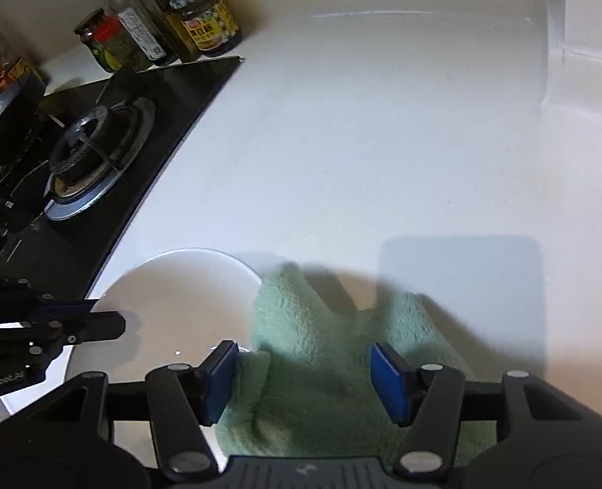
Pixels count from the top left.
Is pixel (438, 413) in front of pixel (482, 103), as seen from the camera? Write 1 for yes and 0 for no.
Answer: 1
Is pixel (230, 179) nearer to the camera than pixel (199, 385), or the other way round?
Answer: Pixel (199, 385).
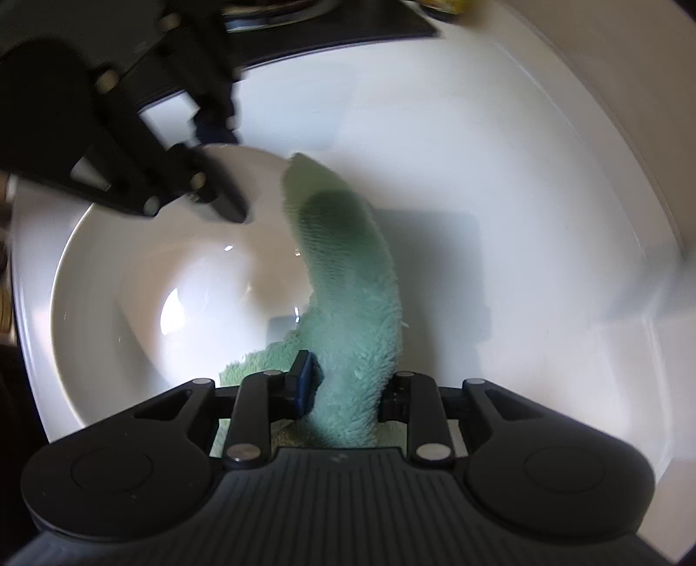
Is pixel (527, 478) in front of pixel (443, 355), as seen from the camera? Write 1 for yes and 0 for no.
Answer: 1
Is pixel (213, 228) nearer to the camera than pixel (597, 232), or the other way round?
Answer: Pixel (213, 228).
